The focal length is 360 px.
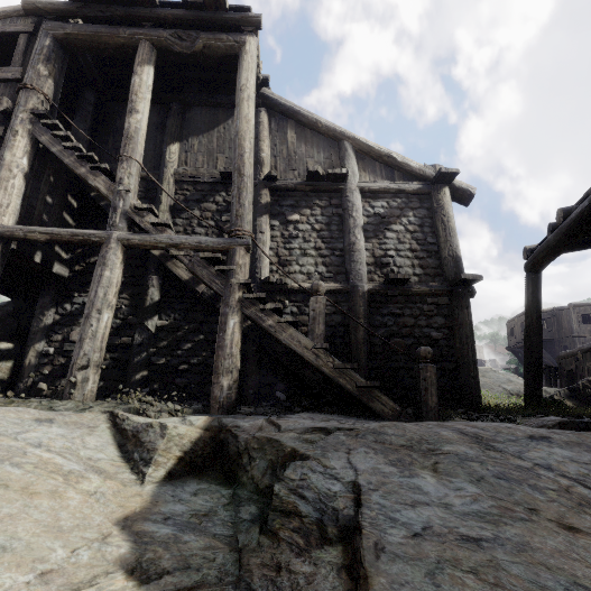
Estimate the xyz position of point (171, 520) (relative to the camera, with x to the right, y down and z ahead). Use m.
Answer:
(-1.15, 2.08, 3.16)

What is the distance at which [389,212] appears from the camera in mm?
9598

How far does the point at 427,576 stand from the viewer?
2.22m

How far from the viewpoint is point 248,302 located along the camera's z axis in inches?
250

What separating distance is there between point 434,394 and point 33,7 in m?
11.6

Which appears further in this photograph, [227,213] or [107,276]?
[227,213]

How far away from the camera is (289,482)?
11.1ft

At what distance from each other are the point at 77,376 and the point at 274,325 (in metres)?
3.32

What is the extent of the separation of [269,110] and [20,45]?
5.90 metres

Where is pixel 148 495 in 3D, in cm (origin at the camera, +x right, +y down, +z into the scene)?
(-145, 197, 339)

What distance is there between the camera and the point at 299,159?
10081mm

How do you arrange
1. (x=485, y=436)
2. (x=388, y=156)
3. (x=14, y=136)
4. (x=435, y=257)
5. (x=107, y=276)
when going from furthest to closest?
(x=388, y=156) → (x=435, y=257) → (x=14, y=136) → (x=107, y=276) → (x=485, y=436)

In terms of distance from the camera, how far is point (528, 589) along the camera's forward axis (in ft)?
6.76

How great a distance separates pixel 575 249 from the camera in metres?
11.3

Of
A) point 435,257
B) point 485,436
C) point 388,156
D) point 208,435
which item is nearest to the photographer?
point 485,436

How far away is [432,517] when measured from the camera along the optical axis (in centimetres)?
267

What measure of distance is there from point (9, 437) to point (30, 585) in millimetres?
1714

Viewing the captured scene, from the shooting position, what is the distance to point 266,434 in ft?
13.5

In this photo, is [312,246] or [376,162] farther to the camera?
[376,162]

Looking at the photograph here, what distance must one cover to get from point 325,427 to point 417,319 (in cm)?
520

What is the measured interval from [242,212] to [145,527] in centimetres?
530

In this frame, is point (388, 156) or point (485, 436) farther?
point (388, 156)

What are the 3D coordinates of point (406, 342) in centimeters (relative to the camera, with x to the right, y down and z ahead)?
(259, 112, 839)
